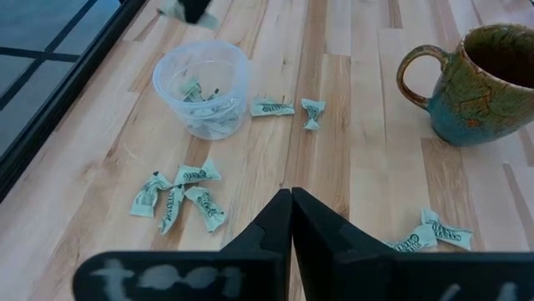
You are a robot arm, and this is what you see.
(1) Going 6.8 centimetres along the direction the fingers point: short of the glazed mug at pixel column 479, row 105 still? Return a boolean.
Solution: True
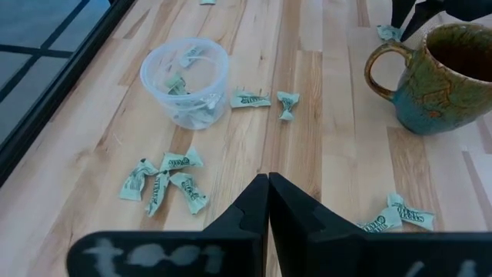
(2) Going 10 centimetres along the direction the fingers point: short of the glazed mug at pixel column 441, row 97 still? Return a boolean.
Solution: True
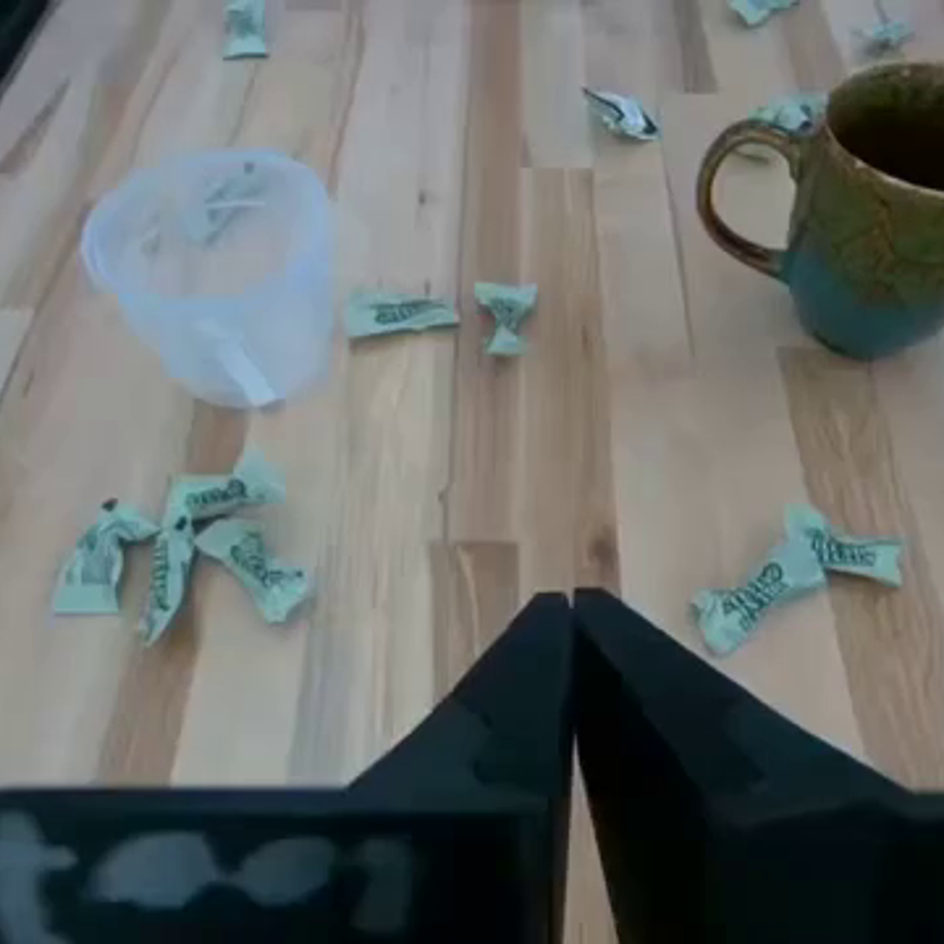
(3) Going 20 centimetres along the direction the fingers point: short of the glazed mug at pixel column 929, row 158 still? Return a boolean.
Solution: True
